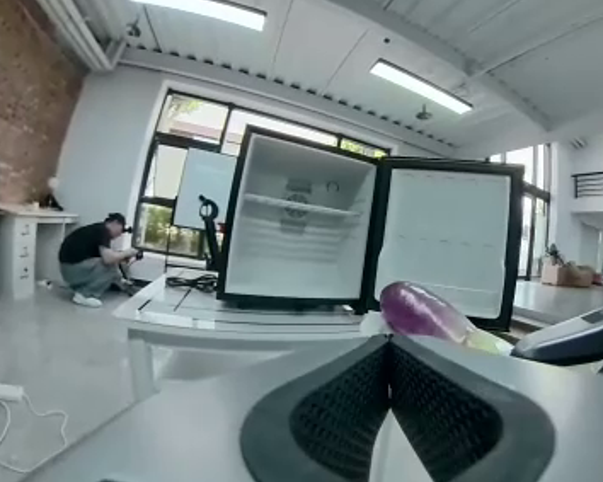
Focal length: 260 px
> The spot at column 329, row 74 or the spot at column 586, row 351, which one's closer?
the spot at column 586, row 351
> Depth check: which is nearer the camera, the spot at column 379, row 108 or the spot at column 271, row 45?
the spot at column 271, row 45
> Say whether the spot at column 210, row 152 is located less than 1.2 m from the camera that shot this.
nope
> Using depth, how far is the spot at column 271, row 45 from the spot at column 379, row 108 in metres?
approx. 1.75 m
> distance from camera to the spot at column 464, row 19 in metres?
approx. 1.37 m
> Let me check the distance from the spot at column 586, row 351 to the spot at column 585, row 24. Report lengths in metres.
approx. 2.68 m
